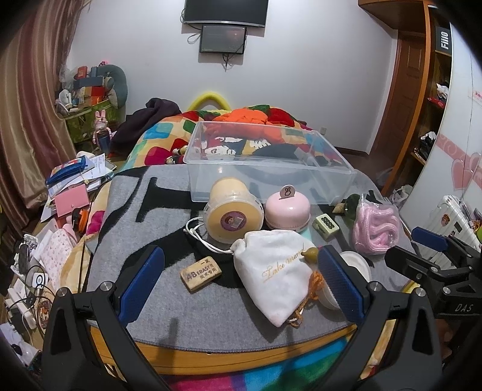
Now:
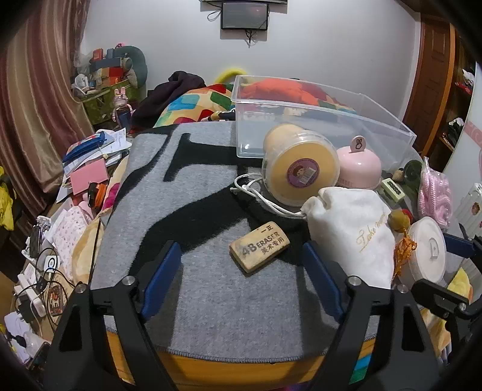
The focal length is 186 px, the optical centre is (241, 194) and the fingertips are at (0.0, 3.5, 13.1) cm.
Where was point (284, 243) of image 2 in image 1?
[216, 271]
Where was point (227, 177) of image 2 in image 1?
[182, 220]
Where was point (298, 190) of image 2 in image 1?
[231, 232]
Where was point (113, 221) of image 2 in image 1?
[100, 251]
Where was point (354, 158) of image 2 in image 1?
[282, 204]
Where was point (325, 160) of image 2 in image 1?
[250, 211]
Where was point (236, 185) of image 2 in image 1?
[186, 228]
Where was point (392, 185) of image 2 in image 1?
[326, 220]
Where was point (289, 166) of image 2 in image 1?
[221, 217]
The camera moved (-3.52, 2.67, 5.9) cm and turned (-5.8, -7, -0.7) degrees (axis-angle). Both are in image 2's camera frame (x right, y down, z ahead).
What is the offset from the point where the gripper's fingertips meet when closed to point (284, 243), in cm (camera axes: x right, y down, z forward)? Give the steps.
Same point in image 1: (216, 271)
Lens distortion: too large to triangulate
Depth by eye ≈ 12.9 cm
Right of the camera ≈ 3.1 cm
Down from the camera ≈ 3.6 cm
Offset = (right, down, depth) − fingertips = (3.1, 3.6, 12.9) − (0.0, 3.5, 13.1) = (3.1, 0.1, -0.2) cm
Between the fingers? maybe
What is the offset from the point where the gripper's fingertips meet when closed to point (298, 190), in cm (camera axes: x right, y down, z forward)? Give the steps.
Same point in image 1: (231, 232)
Lens distortion: small
With the camera's turn undone = (231, 232) rotated by (5.8, 7, 0.7) degrees = (253, 213)
Disparity in x = 253 − 298 = -45 px
Pixels from centre = 253 − 241 = 12 px
Depth = (focal length × move right − pixels from centre × move ahead) / disparity = (186 × (-3.52) − 12 × 5.9) / (-45) = (-654.72 − 70.8) / (-45) = -725.52 / (-45) = 16.1 cm
Right of the camera ≈ 5.2 cm
Down from the camera ≈ -0.3 cm
Offset = (right, down, depth) − fingertips = (5.2, -0.3, 16.1) − (0.0, 3.5, 13.1) = (5.2, -3.8, 3.0) cm
Between the fingers? no
